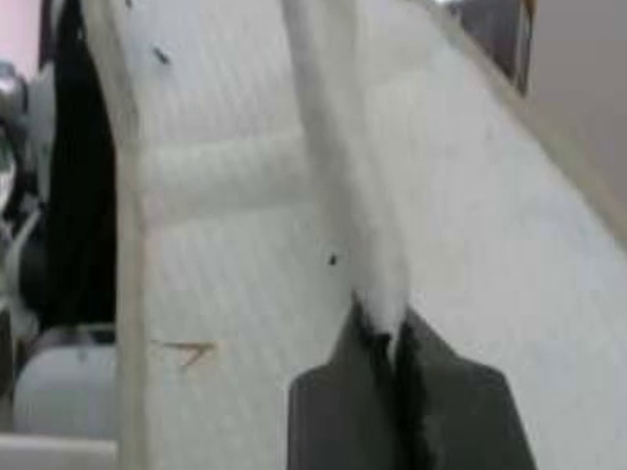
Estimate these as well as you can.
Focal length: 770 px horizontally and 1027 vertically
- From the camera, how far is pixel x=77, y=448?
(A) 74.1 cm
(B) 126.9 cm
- (A)
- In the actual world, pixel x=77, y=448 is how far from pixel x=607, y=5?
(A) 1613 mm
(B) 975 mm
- (A)
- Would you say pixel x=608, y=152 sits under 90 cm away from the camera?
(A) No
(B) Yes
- (A)
